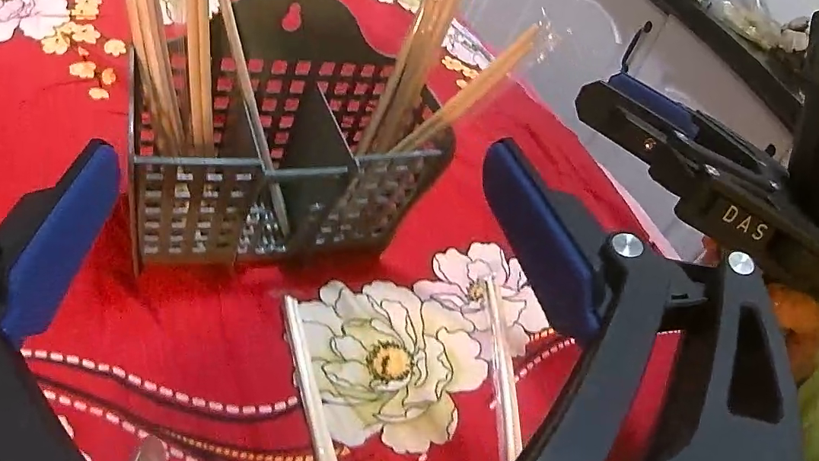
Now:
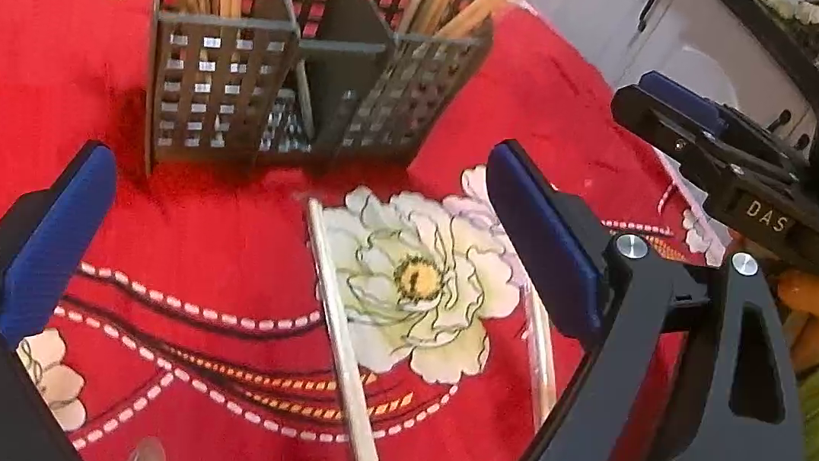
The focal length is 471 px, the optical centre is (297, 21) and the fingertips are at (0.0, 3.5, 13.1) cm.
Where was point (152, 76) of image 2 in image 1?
[133, 205]
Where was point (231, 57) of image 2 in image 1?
[203, 187]
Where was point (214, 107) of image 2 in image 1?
[192, 223]
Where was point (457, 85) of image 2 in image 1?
[422, 186]
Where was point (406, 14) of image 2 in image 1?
[372, 120]
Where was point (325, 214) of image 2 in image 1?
[300, 308]
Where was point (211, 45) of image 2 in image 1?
[185, 178]
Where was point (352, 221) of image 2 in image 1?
[325, 312]
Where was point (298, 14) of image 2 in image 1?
[269, 128]
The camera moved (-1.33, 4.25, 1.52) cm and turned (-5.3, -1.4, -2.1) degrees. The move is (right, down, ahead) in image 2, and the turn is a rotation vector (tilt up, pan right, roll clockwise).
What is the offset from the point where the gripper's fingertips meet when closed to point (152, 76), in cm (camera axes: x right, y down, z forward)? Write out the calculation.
In image 1: (133, 205)
Lens distortion: too large to triangulate
Depth ≈ 20.0 cm
Right of the camera ≈ -6.4 cm
Down from the camera ≈ 2.5 cm
Offset = (right, down, depth) - fingertips = (-6.4, 2.5, 20.0) - (0.0, 3.5, 13.1) = (-6.4, -1.0, 6.9) cm
Between the fingers? no
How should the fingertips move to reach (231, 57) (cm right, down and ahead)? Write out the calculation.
In image 1: (203, 187)
Lens distortion: too large to triangulate
Depth ≈ 20.8 cm
Right of the camera = (x - centre x) * depth / focal length = (231 - 297) * 20.8 / 471 = -2.9 cm
Down from the camera = (y - centre y) * depth / focal length = (57 - 21) * 20.8 / 471 = 1.6 cm
Offset = (right, down, depth) - fingertips = (-2.9, 1.6, 20.8) - (0.0, 3.5, 13.1) = (-2.9, -1.9, 7.7) cm
Between the fingers? no
